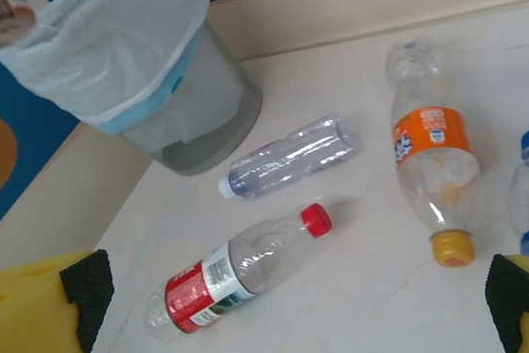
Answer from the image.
(1) If the picture were mirrored top-to-bottom, would the orange-label bottle at pixel column 431, row 127 then sit nearer the bottom edge than the orange cap at pixel column 451, row 246?
a) yes
b) no
Solution: a)
(2) Suppose the photo is turned upside down. Does the orange-label bottle at pixel column 431, row 127 end up nearer the bottom than the orange cap at pixel column 451, row 246?
a) yes
b) no
Solution: a)
